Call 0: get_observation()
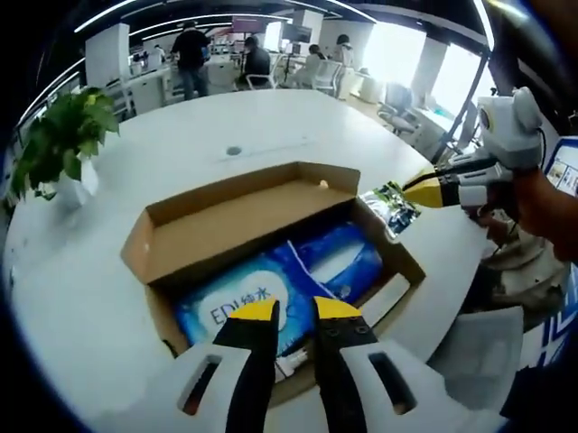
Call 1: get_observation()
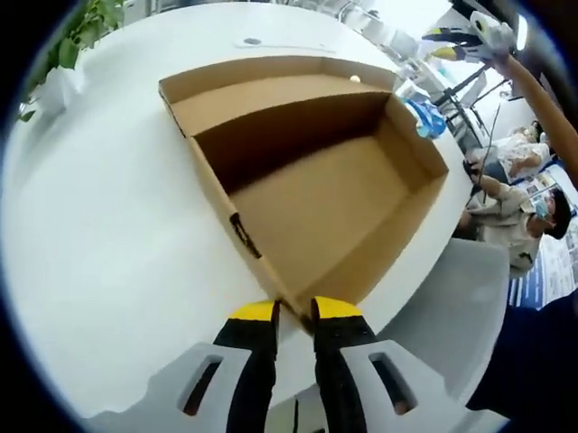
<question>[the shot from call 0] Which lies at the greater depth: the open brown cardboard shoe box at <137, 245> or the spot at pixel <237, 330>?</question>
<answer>The open brown cardboard shoe box at <137, 245>.</answer>
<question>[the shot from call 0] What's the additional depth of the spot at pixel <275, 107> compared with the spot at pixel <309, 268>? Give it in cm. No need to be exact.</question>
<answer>46 centimetres.</answer>
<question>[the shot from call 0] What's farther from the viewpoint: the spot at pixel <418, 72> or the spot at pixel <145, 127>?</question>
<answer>The spot at pixel <418, 72>.</answer>
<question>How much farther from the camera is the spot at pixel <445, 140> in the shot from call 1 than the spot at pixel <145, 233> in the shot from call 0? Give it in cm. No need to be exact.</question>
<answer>27 centimetres.</answer>
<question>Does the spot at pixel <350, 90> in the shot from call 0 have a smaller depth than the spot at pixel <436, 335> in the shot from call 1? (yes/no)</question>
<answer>No.</answer>
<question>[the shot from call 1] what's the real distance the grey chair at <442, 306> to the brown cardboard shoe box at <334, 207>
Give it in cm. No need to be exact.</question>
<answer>25 centimetres.</answer>
